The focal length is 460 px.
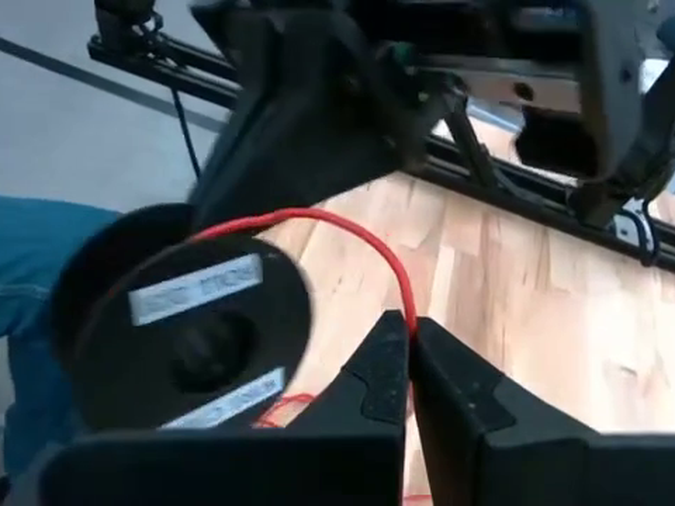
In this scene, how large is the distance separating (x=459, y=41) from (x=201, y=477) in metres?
0.124

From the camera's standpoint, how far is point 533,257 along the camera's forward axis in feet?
1.662

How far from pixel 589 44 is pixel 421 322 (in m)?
0.068

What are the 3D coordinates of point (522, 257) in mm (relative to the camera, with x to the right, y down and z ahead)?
(210, 6, 503)

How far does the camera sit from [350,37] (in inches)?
4.86

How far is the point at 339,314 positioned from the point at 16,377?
50.1cm

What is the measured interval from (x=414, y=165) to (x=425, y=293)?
11.80 inches

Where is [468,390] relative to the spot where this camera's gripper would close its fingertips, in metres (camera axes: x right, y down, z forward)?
(0.002, 0.002, -0.041)

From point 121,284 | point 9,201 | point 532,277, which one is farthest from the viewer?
point 9,201

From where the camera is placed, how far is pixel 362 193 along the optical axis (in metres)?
0.515

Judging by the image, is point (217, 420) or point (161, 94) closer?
point (217, 420)

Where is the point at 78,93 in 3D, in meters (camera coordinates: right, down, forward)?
(-0.908, -0.560, 1.649)

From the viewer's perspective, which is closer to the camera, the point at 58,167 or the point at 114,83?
the point at 58,167

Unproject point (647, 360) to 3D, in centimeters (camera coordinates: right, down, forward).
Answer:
(31.9, 11.1, 44.5)

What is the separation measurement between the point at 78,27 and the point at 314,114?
7.303 ft

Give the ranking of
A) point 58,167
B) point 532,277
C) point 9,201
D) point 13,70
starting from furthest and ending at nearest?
point 13,70 → point 58,167 → point 9,201 → point 532,277

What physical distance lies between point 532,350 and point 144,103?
65.97 inches

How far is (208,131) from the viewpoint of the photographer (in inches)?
65.86

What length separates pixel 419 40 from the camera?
0.131 metres

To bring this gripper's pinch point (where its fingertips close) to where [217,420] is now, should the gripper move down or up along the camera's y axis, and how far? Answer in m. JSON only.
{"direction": "down", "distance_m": 0.031}

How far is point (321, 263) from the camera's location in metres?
0.438

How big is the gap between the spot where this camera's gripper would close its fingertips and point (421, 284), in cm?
34.5

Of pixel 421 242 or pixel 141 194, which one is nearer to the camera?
pixel 421 242

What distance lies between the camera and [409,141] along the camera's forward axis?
147 mm

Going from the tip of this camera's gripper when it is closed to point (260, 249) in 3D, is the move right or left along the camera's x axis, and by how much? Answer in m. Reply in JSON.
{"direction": "left", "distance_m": 0.038}

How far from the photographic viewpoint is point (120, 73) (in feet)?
5.810

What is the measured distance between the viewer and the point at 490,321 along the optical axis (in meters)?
0.436
